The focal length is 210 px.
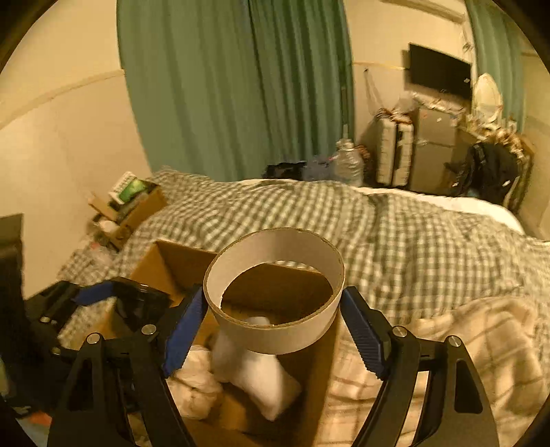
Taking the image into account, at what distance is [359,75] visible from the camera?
1503 mm

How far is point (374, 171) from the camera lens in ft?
5.893

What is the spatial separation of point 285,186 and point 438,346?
42.9 centimetres

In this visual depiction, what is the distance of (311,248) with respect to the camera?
0.459 feet

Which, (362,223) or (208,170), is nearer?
(362,223)

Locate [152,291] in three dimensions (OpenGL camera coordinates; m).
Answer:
(-0.095, -0.047, -0.140)

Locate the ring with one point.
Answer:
[275, 330]

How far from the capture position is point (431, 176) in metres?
1.477

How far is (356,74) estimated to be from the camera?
150.8 cm

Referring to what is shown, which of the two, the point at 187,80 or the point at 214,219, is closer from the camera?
the point at 214,219

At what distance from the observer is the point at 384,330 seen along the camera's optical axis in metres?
0.074

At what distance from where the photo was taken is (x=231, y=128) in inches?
57.82

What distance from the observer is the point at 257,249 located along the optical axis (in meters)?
0.151

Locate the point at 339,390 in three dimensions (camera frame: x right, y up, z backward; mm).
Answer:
(75, -186, -188)

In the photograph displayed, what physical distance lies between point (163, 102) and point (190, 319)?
3.675 ft

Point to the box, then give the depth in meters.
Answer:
[179, 261], 0.243 meters

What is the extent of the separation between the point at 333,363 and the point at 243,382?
0.319ft

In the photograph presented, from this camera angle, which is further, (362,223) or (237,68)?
(237,68)

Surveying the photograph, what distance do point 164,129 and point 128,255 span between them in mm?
781
